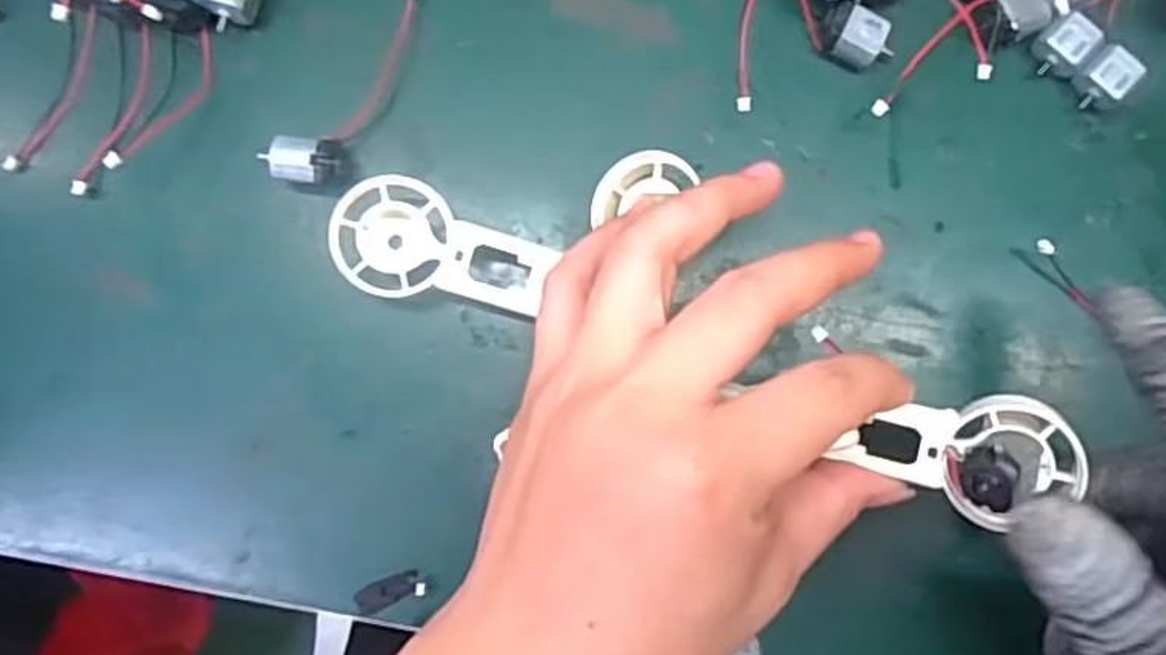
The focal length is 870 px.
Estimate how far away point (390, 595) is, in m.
0.299
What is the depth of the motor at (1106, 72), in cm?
32.3
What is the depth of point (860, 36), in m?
0.315
